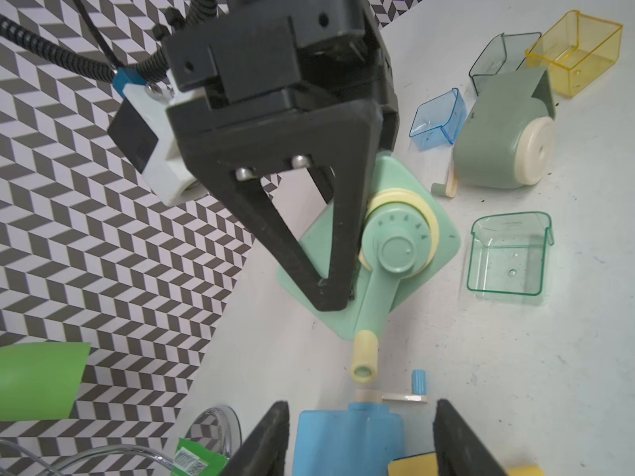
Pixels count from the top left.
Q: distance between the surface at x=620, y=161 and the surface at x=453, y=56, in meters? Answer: 0.277 m.
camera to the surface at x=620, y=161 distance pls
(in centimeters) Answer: 18.1 cm.
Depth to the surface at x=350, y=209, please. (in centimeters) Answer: 9.0 cm.
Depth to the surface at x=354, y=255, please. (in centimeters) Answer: 10.0 cm.
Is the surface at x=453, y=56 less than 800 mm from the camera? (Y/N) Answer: Y.
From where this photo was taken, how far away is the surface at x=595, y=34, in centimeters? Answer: 22.3 cm.
